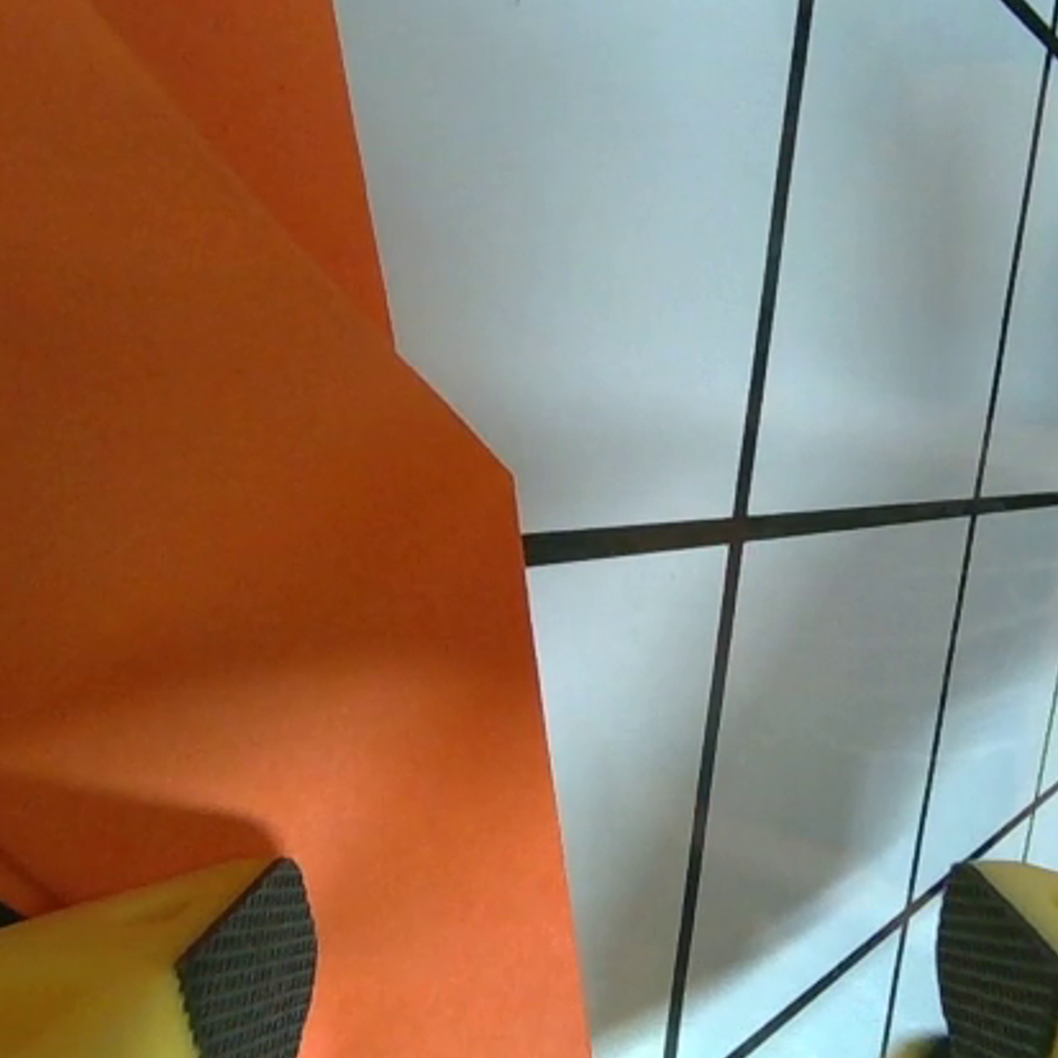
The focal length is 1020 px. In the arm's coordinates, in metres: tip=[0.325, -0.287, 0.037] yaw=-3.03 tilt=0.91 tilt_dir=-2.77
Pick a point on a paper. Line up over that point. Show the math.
Paper: at (178, 431)
Where the gripper would land: (483, 838)
Offset right in the picture ≈ -0.024 m
Offset up in the picture ≈ 0.045 m
Picture right, in the arm's axes = (cos(yaw), sin(yaw)) = (cos(-3.03), sin(-3.03)) = (-0.994, -0.111)
Picture up, in the arm's axes = (-sin(yaw), cos(yaw)) = (0.111, -0.994)
Move = offset right · picture right + offset up · picture up = -0.024 · (-0.994, -0.111) + 0.045 · (0.111, -0.994) = (0.029, -0.042) m
Goal = tip + move = (0.325, -0.287) + (0.029, -0.042) = (0.354, -0.329) m
Distance to move = √(0.029² + (-0.042)²) = 0.051 m
Lined up before moving (within 0.02 m)? 0.051 ≥ 0.02, so no
